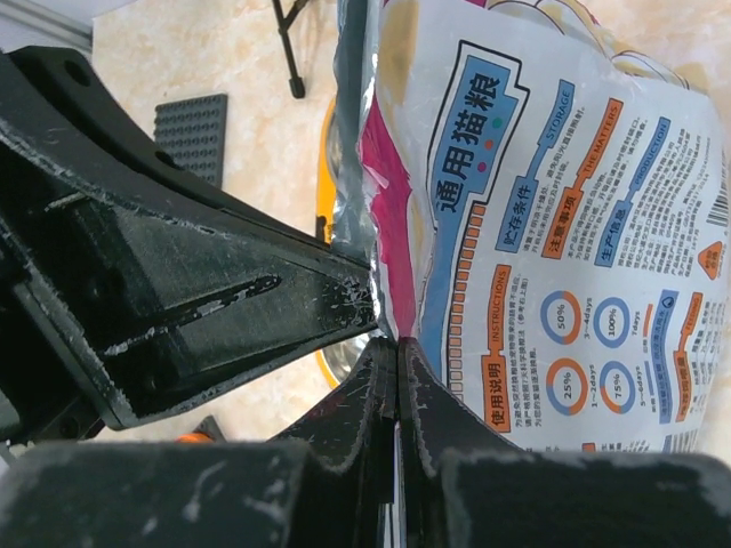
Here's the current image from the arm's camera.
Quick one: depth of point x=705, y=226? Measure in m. 0.255 meters.
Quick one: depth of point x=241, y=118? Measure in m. 0.606 meters.
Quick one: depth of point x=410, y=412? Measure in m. 0.088 meters.
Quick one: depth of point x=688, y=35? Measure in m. 0.343 meters.
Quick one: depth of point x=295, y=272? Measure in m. 0.136 meters.
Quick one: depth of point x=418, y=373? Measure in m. 0.110 meters.
